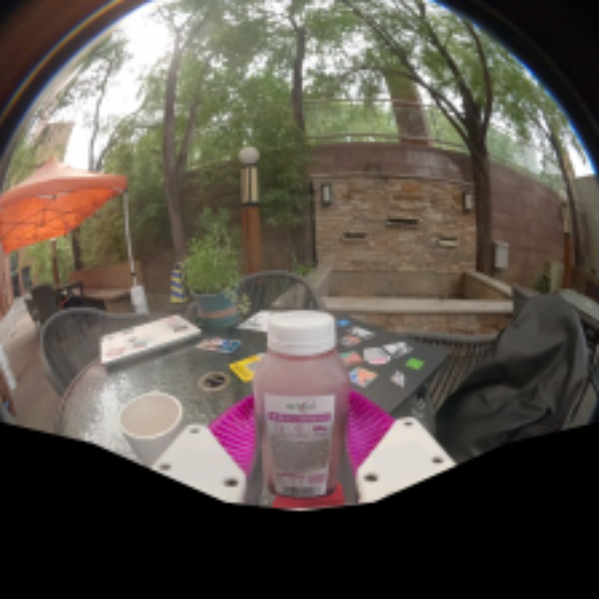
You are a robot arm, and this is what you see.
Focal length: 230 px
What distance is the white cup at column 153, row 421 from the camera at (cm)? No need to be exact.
21 cm
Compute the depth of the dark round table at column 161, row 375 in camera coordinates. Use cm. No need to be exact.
38 cm
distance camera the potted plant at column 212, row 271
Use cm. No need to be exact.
67 cm
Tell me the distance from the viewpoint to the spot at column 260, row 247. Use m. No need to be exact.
2.73 m
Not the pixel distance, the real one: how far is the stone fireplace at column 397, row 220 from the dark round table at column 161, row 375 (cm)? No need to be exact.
337 cm
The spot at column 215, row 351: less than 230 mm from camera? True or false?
false
